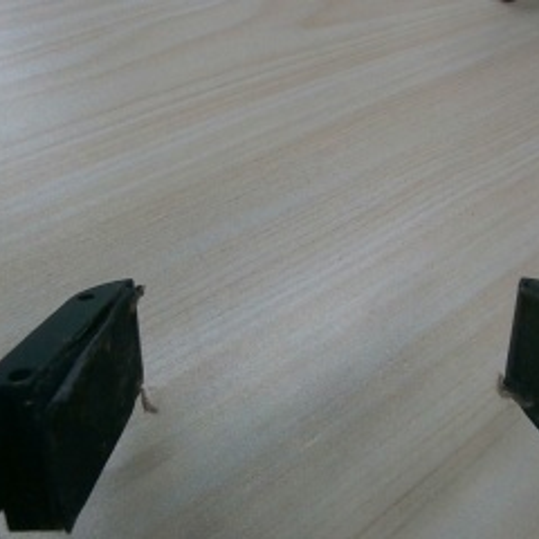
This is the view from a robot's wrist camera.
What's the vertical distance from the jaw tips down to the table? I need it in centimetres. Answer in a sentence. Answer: I'd estimate 2.4 cm.
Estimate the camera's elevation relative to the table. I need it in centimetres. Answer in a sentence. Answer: The camera is at 12.3 cm.
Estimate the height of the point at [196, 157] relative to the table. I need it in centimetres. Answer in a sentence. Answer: Its height is 0.0 cm.
